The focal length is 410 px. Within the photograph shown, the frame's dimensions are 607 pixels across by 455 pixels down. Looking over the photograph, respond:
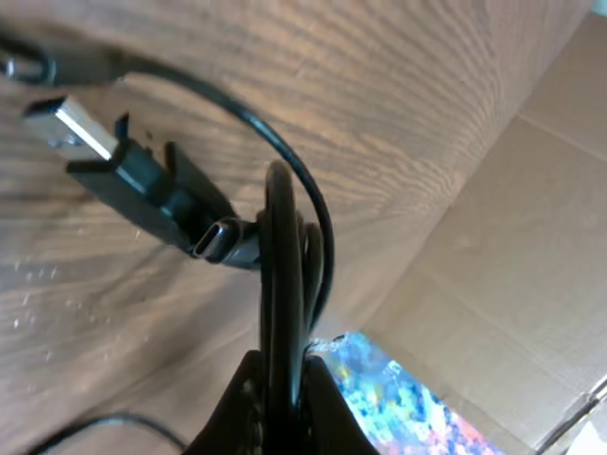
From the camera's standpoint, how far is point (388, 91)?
10.12 inches

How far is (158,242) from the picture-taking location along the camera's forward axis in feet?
0.544

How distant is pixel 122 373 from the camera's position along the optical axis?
0.207 metres

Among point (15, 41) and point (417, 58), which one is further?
point (417, 58)

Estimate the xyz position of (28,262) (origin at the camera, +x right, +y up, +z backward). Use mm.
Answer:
(-83, -10, -120)

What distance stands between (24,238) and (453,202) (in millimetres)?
889

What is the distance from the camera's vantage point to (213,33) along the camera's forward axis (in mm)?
123

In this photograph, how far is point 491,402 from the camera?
0.902m

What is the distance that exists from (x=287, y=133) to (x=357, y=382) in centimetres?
98.2

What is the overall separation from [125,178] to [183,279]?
0.329 feet

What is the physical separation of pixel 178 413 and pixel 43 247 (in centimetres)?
24.2

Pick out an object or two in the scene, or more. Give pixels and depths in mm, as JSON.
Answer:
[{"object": "silver-tipped flat plug", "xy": [63, 124], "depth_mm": 96}, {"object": "small oval-mouthed plug", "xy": [218, 236], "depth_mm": 130}]

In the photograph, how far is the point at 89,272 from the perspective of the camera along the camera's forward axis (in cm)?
14.4

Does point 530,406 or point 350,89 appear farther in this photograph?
point 530,406

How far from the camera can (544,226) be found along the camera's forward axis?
0.832 m

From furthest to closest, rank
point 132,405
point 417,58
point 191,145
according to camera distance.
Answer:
point 417,58
point 132,405
point 191,145

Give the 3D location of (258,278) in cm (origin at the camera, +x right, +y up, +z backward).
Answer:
(-3.0, -3.4, -27.6)

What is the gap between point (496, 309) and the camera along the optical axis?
2.892 feet
